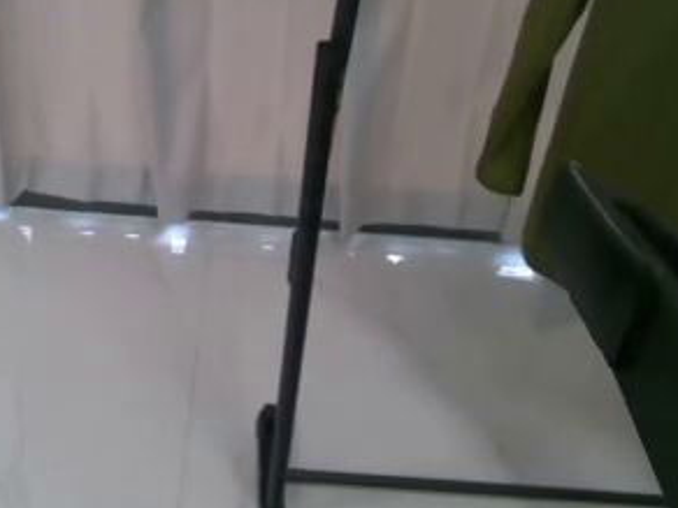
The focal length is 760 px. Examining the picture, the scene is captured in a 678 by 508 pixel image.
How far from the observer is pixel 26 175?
164.0 cm

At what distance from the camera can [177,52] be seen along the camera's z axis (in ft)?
4.90

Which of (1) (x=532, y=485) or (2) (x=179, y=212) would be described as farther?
(2) (x=179, y=212)

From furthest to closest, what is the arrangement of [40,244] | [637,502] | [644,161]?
[40,244], [637,502], [644,161]

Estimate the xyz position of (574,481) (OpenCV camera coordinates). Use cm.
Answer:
(36.8, 36.4, 133.0)

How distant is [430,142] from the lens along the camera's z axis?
170.1cm

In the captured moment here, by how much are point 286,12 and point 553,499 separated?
98.8 cm

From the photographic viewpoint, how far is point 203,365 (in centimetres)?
138.5

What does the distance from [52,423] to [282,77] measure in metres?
0.83

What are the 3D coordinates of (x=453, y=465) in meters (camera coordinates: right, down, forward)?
(0.179, 0.344, 1.315)

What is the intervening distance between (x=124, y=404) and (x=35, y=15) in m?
0.79

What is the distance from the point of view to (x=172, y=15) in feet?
4.73

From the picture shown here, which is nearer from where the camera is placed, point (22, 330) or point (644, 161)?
point (644, 161)

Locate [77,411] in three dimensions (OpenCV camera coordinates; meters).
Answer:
(-0.446, 0.273, 1.253)

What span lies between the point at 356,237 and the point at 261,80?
431mm

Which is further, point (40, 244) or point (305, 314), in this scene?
point (40, 244)

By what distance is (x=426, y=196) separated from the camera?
5.841 feet

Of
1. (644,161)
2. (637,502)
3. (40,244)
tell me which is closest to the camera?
(644,161)

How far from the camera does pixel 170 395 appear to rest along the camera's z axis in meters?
1.32

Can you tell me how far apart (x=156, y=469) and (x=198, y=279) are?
0.47m

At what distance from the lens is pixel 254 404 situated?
133.5 cm

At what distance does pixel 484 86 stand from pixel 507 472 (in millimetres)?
765

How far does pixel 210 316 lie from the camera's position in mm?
1484
